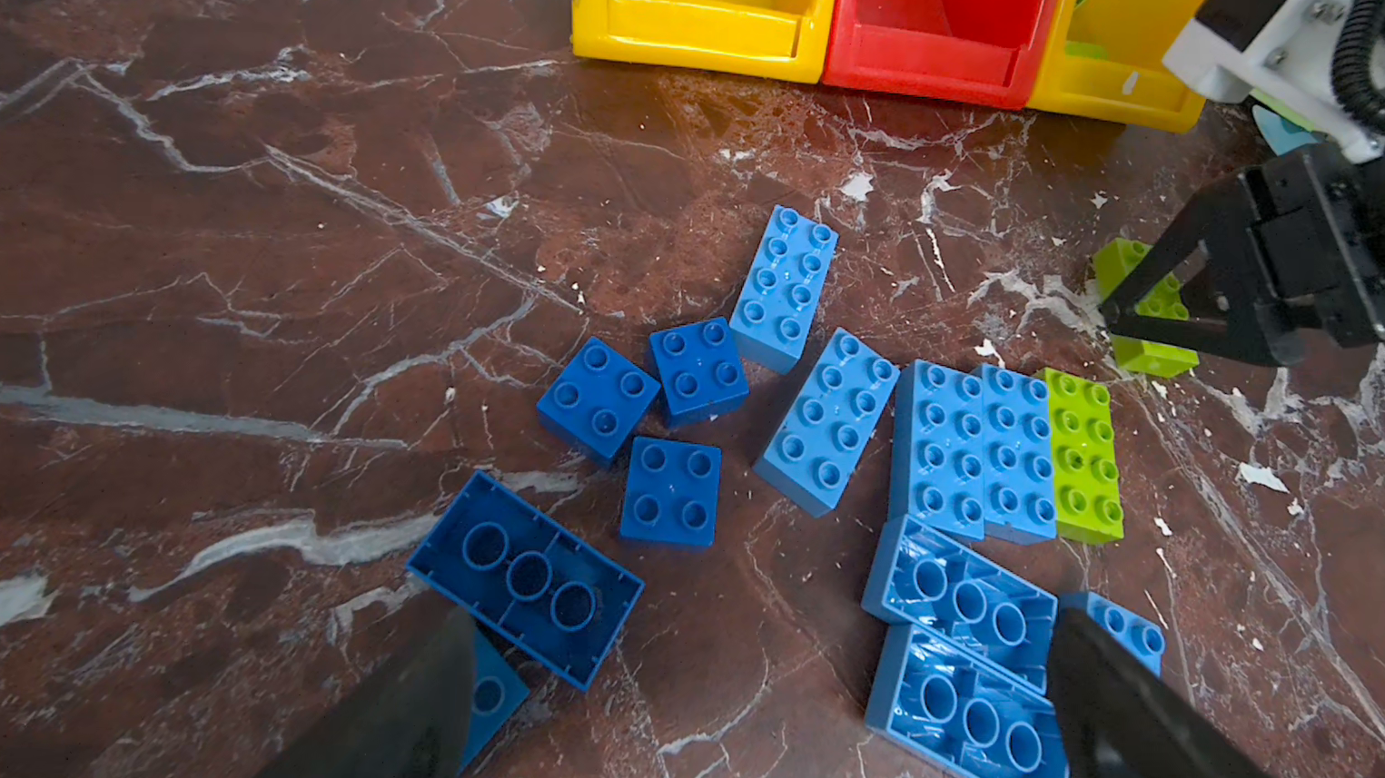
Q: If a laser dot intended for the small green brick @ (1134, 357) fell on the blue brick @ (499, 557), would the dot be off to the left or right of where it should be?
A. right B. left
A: B
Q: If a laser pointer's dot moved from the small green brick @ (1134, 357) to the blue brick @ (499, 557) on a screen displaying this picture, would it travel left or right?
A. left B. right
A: A
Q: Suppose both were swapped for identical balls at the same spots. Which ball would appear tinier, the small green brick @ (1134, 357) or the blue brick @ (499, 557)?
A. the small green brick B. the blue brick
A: A
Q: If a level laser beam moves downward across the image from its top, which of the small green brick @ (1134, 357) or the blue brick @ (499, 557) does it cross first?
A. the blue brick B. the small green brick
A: B
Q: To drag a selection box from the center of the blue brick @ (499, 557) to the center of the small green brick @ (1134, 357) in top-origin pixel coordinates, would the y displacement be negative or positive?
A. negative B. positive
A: A
